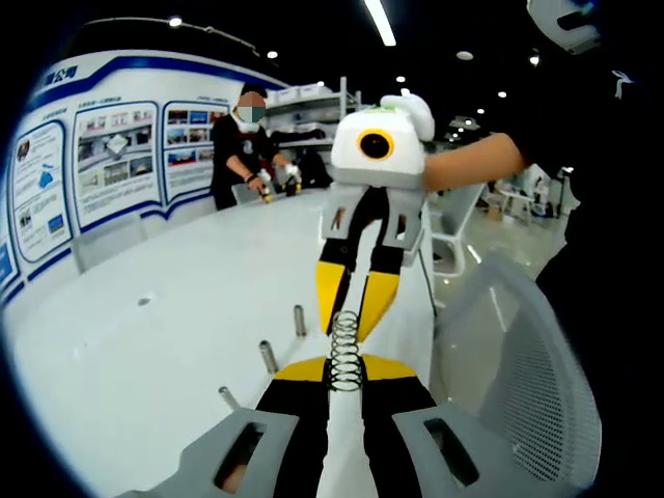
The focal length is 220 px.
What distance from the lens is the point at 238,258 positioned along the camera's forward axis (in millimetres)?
595

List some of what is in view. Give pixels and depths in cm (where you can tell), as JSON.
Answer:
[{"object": "person", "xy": [247, 145], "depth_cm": 127.2}, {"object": "spring", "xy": [344, 352]}]

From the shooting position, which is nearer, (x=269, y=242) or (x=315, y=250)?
(x=315, y=250)

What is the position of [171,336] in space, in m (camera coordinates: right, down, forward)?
(-0.300, 0.149, 0.294)

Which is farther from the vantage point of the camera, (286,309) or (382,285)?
(286,309)

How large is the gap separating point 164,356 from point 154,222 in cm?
211.0

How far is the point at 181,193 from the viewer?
6.038 feet

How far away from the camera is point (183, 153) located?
1715 millimetres

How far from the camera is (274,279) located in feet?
1.639

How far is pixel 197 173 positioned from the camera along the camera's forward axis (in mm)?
1975

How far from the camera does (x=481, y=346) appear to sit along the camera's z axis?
0.795 feet

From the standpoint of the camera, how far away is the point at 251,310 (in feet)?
1.275

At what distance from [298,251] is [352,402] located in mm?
479

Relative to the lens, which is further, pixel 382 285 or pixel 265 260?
pixel 265 260

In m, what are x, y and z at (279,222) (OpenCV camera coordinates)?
(-0.257, -0.141, 0.945)

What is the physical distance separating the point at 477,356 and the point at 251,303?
409mm

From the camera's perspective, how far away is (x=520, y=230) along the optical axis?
3341mm

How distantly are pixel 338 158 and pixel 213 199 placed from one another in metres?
2.634
